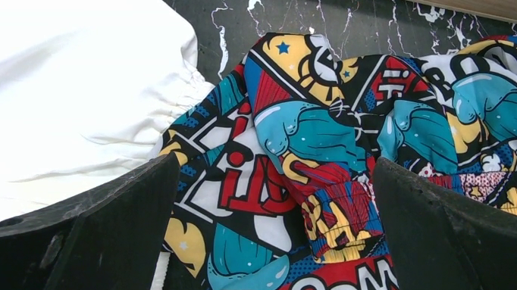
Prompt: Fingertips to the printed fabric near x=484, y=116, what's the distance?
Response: I estimate 0.25 m.

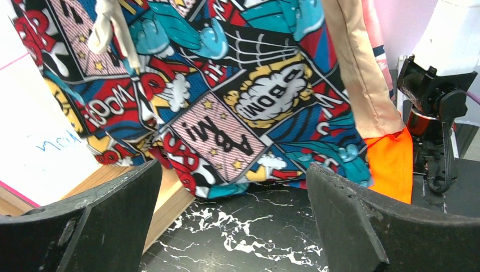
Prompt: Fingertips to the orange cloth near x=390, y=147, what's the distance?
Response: I estimate 0.40 m.

